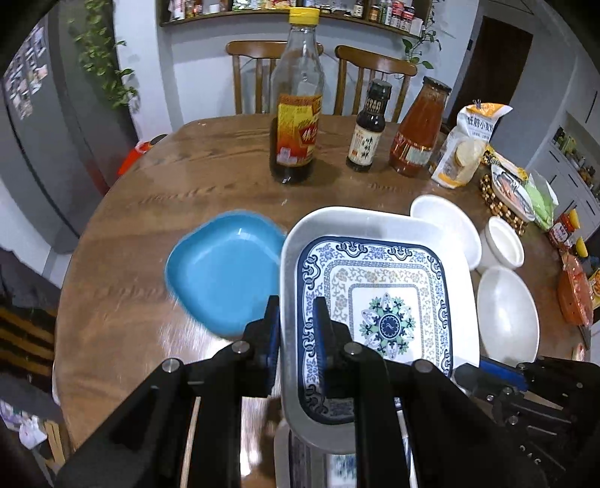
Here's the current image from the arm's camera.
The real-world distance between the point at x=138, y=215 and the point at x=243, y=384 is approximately 32.3cm.
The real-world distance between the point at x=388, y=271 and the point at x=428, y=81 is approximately 31.6cm.
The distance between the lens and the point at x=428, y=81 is 24.4cm.
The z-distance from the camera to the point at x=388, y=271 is 14.7cm.
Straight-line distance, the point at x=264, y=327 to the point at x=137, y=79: 132.3cm.
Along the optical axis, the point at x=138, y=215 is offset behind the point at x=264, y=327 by 18.7cm.
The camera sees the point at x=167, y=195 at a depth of 30.6cm.
